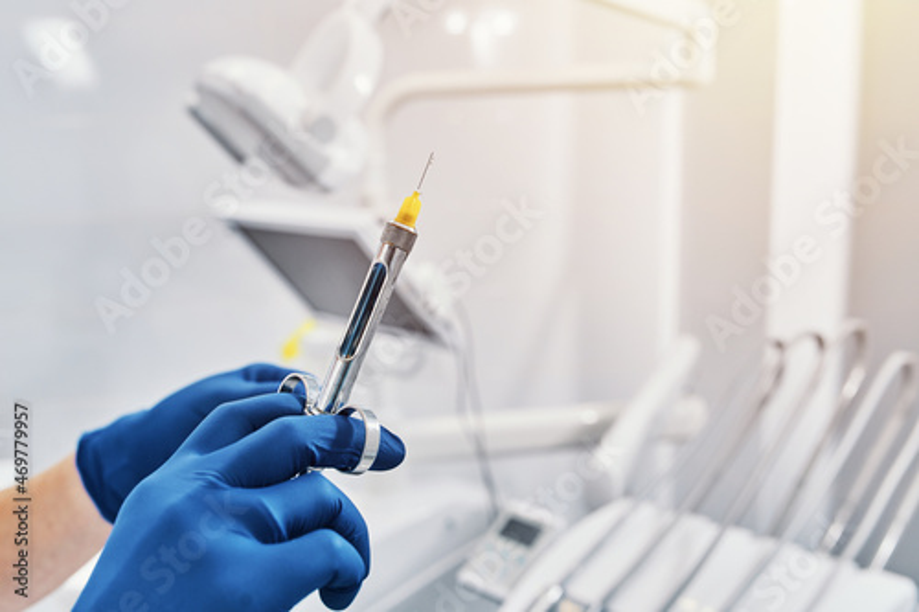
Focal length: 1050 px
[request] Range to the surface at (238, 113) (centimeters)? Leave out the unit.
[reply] 66.1
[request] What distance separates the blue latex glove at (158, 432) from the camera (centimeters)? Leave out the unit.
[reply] 48.6
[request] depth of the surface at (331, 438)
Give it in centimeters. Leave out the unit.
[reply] 39.0
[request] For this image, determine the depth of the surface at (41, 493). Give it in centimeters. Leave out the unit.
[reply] 50.1
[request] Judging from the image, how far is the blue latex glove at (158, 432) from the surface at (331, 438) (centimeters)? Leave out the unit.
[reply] 13.3
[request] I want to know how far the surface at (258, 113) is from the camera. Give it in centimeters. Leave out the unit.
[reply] 65.3
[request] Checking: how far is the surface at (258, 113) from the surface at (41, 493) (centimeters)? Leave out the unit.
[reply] 26.9
